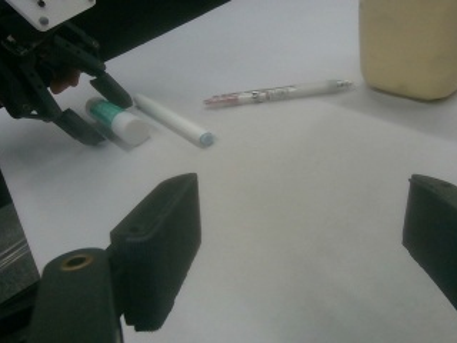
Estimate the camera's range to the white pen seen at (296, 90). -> About 29.8 cm from the camera.
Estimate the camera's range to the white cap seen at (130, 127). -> About 28.6 cm from the camera.
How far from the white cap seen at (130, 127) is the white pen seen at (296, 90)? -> Best guess: 15.9 cm.
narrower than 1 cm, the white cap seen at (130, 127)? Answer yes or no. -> No.
